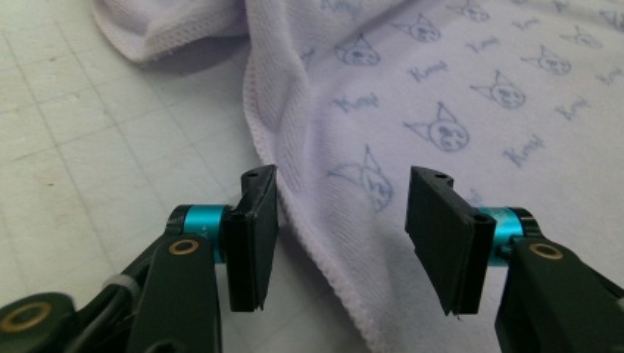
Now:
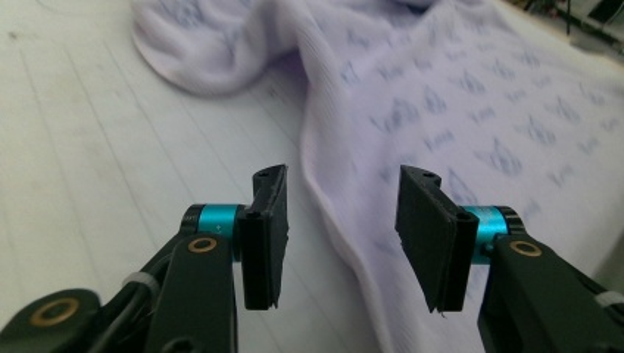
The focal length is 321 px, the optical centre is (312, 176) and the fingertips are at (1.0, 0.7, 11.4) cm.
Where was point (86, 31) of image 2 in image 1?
[32, 11]
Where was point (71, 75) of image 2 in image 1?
[13, 74]
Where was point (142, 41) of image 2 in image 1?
[105, 20]
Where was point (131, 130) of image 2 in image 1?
[96, 145]
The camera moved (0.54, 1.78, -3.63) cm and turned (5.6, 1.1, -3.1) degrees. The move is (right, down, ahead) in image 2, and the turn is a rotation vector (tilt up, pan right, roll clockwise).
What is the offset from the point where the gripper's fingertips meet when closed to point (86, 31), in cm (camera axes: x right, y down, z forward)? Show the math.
Same point in image 1: (32, 11)
Lens distortion: small
With the camera's turn undone = (32, 11) rotated by (-5.6, -1.1, 3.1) degrees = (43, 32)
Disparity in x = 43 − 86 = -43 px
Pixels from centre = 43 − 312 = -269 px
Depth = (focal length × move right − pixels from centre × move ahead) / disparity = (321 × 0.54 − (-269) × (-3.63)) / (-43) = (173.34 − 976.47) / (-43) = -803.13 / (-43) = 18.7 cm
Right of the camera ≈ -13.4 cm
Down from the camera ≈ -8.6 cm
From the fingertips = (right, down, depth) − fingertips = (-13.4, -8.6, 18.7) − (1.0, 0.7, 11.4) = (-14.4, -9.3, 7.3) cm
Would the fingertips close on that exact spot? no
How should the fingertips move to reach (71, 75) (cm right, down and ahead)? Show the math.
Same point in image 1: (13, 74)
Lens distortion: small
With the camera's turn undone = (13, 74) rotated by (-5.6, -1.1, 3.1) degrees = (15, 90)
Disparity in x = 15 − 71 = -56 px
Pixels from centre = 15 − 312 = -297 px
Depth = (focal length × move right − pixels from centre × move ahead) / disparity = (321 × 0.54 − (-297) × (-3.63)) / (-56) = (173.34 − 1078.11) / (-56) = -904.77 / (-56) = 16.2 cm
Right of the camera ≈ -12.3 cm
Down from the camera ≈ -5.2 cm
From the fingertips = (right, down, depth) − fingertips = (-12.3, -5.2, 16.2) − (1.0, 0.7, 11.4) = (-13.3, -5.9, 4.8) cm
Would the fingertips close on that exact spot? no
